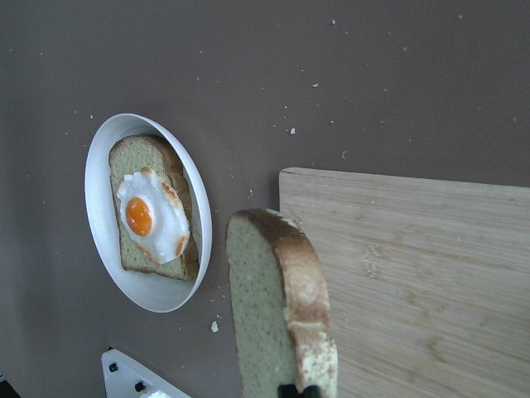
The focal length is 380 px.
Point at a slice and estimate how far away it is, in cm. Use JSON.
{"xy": [278, 290], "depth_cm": 10.9}
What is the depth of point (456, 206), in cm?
20.3
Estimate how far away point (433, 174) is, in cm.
22.3
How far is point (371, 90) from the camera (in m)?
0.238
